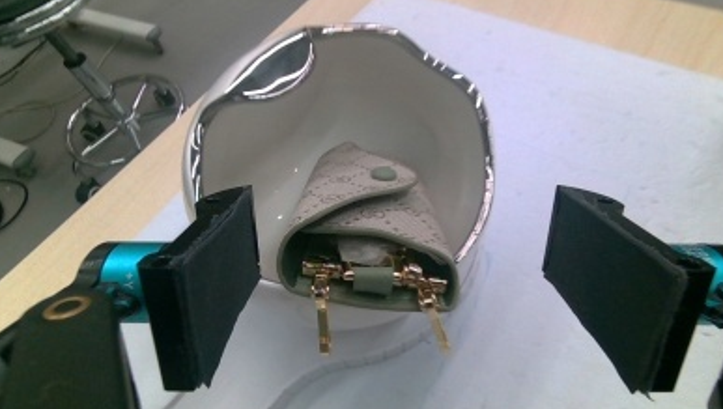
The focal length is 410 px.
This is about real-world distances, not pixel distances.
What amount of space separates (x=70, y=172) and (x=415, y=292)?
1.338m

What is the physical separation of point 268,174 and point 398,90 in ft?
0.233

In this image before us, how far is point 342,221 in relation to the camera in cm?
13.7

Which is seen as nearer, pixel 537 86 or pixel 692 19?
pixel 537 86

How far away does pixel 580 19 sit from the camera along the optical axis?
0.343m

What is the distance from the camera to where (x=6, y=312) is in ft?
0.832

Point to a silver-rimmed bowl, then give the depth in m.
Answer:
(253, 161), 0.171 m

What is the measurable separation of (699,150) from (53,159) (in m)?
1.466

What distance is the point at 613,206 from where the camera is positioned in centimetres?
9.0

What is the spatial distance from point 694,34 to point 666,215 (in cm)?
18.7

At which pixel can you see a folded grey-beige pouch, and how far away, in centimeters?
(372, 232), 13.4 centimeters

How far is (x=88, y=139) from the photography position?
45.71 inches

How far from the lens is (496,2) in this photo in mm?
365

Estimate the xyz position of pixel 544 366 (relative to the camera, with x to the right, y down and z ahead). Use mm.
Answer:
(91, 81, 200)

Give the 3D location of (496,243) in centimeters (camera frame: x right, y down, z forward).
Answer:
(8.0, 2.3, 24.1)

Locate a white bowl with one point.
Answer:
[344, 105]

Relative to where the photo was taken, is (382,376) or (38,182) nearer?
(382,376)

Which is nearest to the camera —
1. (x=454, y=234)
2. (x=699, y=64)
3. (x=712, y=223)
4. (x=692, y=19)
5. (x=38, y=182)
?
(x=454, y=234)

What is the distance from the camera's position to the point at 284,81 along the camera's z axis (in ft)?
0.516

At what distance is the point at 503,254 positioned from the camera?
0.776 feet
